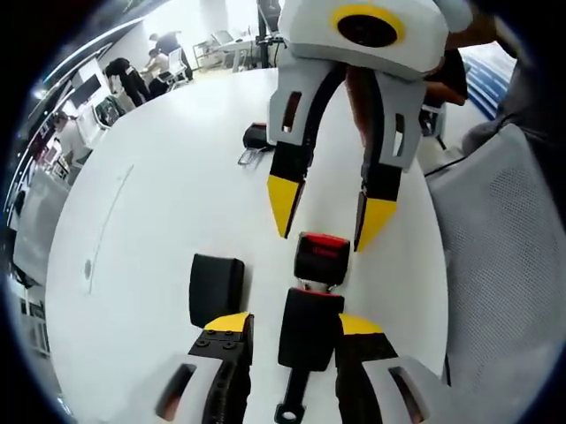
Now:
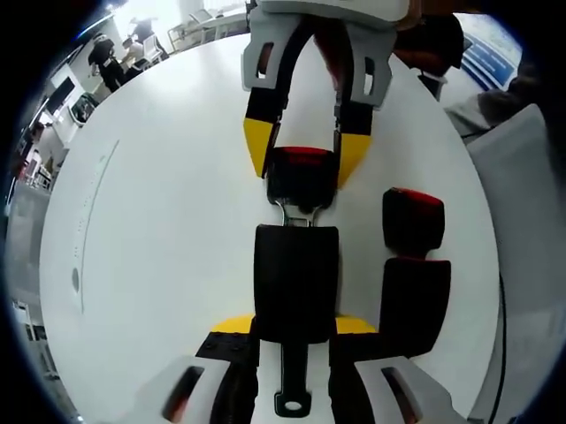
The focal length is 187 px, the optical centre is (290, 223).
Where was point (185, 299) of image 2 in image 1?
[161, 290]
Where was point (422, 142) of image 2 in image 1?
hidden
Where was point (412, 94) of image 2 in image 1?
hidden
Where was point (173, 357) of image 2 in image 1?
[147, 329]
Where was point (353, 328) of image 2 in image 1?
on the gripper
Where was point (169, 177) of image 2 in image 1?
[164, 208]
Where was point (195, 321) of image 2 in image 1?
[165, 305]
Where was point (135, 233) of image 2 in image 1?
[137, 242]
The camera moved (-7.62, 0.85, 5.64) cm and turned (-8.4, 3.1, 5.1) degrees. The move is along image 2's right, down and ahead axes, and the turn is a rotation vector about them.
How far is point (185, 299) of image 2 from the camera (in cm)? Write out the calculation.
In image 1: (161, 290)
Lens distortion: too large to triangulate
Depth ≈ 12.7 cm
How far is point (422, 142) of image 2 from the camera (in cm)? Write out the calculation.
In image 1: hidden, so can't triangulate
Depth ≈ 16.5 cm
